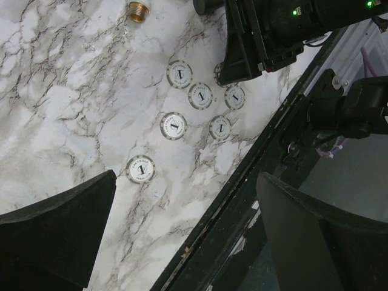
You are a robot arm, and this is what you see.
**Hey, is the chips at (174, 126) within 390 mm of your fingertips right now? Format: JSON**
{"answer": true}

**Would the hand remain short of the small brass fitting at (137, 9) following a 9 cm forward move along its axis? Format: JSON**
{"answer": true}

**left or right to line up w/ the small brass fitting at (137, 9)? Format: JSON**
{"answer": "left"}

